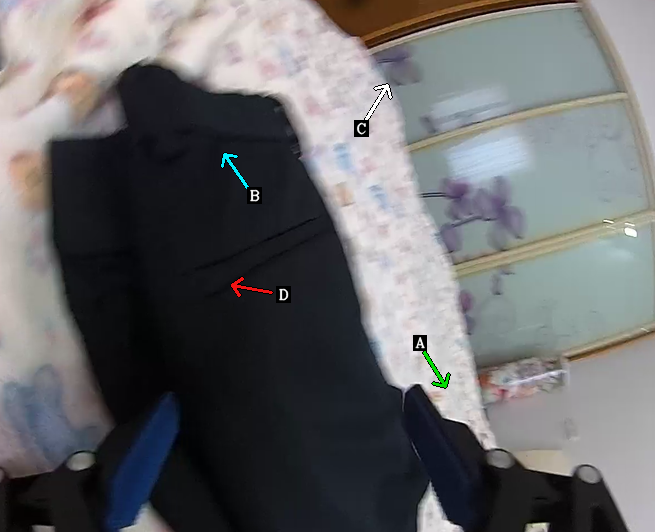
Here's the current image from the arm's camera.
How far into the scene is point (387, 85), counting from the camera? I'd say 2.020 m.
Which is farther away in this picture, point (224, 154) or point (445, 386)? Point (445, 386) is deeper.
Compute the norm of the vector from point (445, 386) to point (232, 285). They're about 0.835 m apart.
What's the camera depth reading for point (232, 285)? The depth is 0.143 m.
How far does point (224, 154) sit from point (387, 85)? About 2.232 m.
